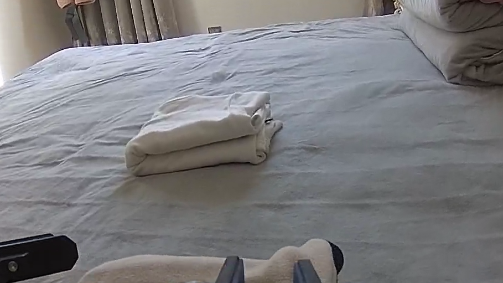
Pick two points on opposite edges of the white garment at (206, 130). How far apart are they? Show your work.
Actual size ≈ 20.4 cm
Edges: (132, 139), (281, 123)
Size in the image = √((281 - 132)² + (139 - 123)²) = 150 px
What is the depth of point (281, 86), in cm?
76.8
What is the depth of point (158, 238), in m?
0.375
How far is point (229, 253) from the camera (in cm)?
34.3
